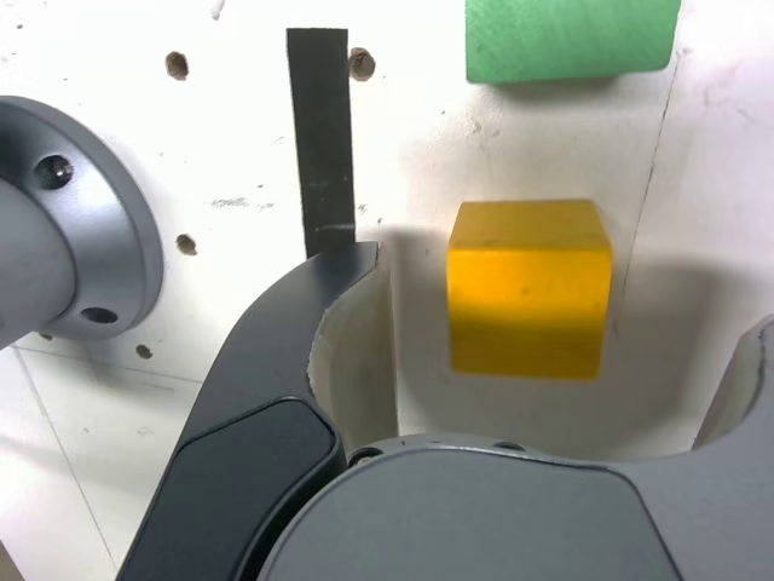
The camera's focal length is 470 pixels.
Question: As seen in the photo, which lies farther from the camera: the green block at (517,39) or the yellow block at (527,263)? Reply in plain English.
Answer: Of the two, the green block at (517,39) and the yellow block at (527,263), the farther is the yellow block.

